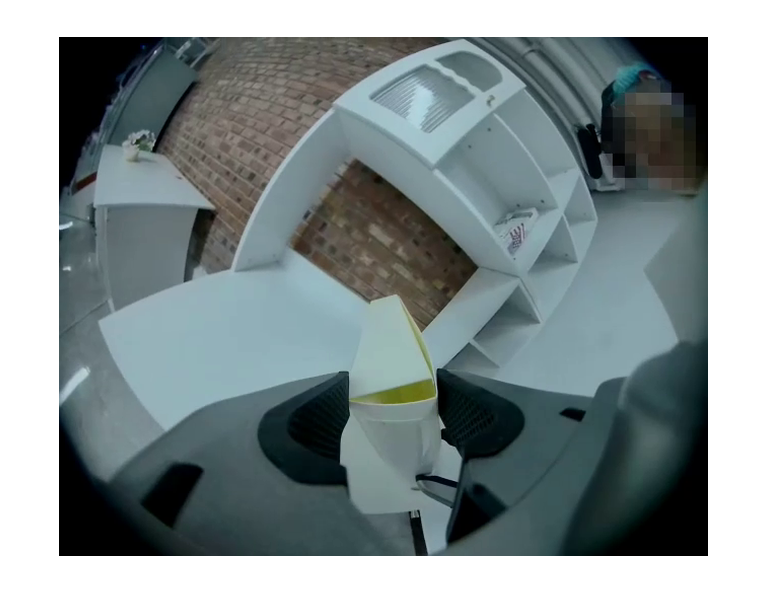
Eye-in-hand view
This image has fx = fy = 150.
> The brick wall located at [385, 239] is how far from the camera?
61.4 cm
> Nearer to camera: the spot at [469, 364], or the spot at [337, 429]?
the spot at [337, 429]
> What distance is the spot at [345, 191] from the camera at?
54.1 cm
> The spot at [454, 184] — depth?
49.2 cm
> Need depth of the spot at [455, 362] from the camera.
70.1 cm
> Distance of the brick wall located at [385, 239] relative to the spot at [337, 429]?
62.8 cm
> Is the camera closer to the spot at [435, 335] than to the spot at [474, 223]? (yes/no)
no
